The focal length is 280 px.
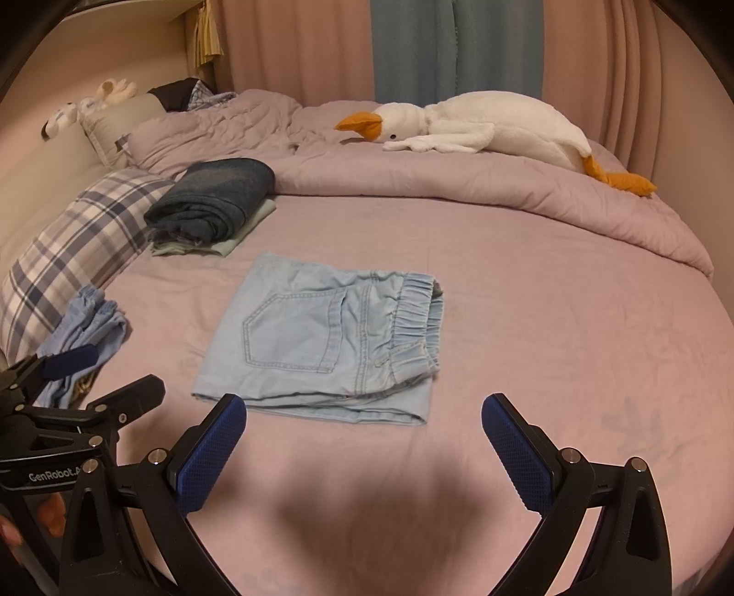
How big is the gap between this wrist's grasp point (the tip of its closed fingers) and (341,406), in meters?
0.089

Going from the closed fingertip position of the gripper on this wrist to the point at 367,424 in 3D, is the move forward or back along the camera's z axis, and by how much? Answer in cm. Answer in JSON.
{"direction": "forward", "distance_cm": 7.4}

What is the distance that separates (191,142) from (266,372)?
0.720 m

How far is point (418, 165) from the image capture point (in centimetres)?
45.0

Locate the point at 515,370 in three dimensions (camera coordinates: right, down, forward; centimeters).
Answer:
(13.1, 5.0, 22.4)

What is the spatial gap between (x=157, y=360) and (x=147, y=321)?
0.264 ft

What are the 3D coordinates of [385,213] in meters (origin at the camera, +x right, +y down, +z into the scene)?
(0.028, -0.161, 0.438)

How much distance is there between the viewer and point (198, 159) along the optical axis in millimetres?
543

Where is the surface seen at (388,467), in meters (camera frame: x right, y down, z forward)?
(0.015, 0.108, 0.178)

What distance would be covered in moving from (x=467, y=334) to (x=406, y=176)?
32.6cm

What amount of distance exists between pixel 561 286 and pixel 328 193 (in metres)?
0.418

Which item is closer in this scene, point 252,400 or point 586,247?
point 252,400

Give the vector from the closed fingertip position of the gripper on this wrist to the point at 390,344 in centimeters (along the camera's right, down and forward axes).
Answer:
(1.6, -1.4, 8.4)

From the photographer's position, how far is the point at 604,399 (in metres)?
0.178

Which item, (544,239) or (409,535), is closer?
(409,535)

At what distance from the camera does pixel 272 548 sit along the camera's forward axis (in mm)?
135

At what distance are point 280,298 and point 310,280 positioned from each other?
3.4cm

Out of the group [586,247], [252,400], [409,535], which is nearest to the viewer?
[409,535]

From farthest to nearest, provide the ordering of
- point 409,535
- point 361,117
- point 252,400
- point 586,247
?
point 361,117
point 586,247
point 252,400
point 409,535

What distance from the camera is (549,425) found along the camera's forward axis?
184mm

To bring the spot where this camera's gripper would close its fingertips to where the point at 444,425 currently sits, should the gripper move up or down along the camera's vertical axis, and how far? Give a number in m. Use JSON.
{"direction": "down", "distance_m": 0.048}

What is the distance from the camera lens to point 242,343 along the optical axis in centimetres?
23.7

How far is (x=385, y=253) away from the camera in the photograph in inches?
14.23

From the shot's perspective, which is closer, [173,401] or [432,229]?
[173,401]

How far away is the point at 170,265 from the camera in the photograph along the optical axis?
0.376 m

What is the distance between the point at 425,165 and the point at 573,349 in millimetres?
383

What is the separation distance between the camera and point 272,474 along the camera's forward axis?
0.575ft
